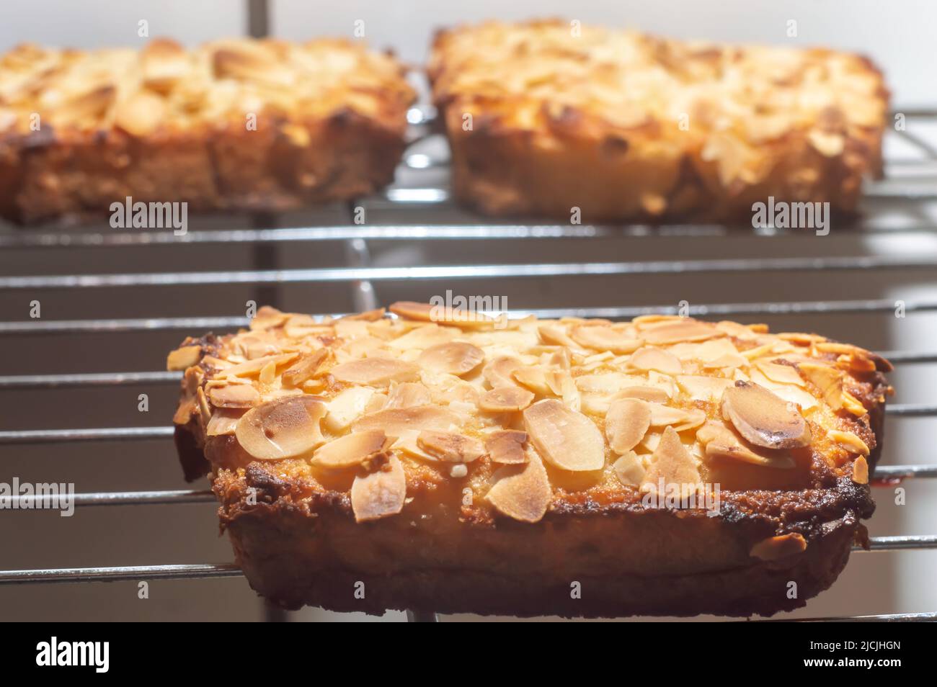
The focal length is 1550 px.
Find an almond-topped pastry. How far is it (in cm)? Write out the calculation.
Location: (533, 461)
Edges: (179, 449), (865, 472)
Span in the image = sqrt((865 - 179)**2 + (472 - 449)**2) = 686 px
Actual span ~ 10.0 cm
Distance from the camera = focal length * actual span / span in the image = 1550 * 10.0 / 686 = 22.6 cm
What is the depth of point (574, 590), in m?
0.224
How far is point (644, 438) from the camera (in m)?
0.228
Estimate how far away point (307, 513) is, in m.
0.219
